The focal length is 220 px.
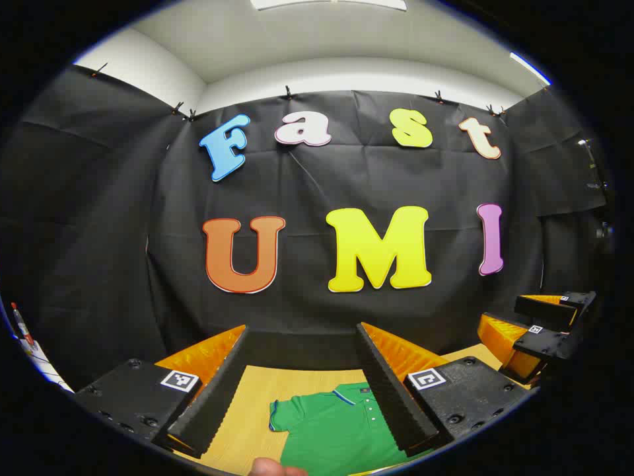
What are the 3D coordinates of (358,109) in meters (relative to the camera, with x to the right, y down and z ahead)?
(0.115, -0.391, 0.462)

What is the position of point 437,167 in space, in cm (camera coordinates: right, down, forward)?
(29.0, -19.2, 42.2)

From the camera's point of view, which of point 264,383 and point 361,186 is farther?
point 361,186

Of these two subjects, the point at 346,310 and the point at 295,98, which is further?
the point at 295,98

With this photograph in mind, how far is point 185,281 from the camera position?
0.43 metres

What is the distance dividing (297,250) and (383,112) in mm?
468

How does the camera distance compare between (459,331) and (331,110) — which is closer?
(459,331)

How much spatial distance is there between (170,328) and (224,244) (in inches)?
12.55

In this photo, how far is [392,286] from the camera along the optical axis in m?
0.40

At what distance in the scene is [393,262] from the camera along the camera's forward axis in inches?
16.11

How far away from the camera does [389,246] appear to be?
0.41 meters

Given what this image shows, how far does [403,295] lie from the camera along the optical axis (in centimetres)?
39.4

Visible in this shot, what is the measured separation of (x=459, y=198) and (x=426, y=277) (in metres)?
0.22

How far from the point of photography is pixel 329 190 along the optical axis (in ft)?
1.46

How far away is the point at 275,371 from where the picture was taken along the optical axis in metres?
0.34

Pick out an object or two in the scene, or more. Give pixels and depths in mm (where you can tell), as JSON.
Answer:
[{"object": "green shirt", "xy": [341, 430]}, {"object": "table", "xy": [255, 396], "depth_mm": 242}]

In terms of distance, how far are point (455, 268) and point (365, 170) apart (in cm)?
31.5

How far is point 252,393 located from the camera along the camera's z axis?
249 millimetres
